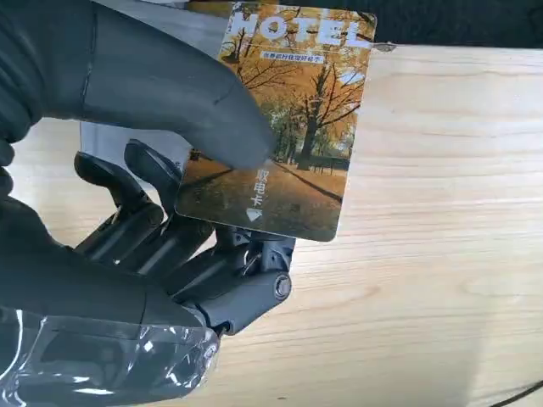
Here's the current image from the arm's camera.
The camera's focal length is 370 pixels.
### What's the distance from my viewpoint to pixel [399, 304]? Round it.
It's 30 centimeters away.

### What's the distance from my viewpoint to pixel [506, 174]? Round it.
It's 27 centimeters away.

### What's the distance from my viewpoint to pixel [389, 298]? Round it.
It's 30 centimeters away.

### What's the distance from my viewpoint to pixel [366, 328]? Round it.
It's 31 centimeters away.

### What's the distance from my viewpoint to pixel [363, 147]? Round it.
It's 24 centimeters away.

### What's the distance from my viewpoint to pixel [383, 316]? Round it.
It's 31 centimeters away.

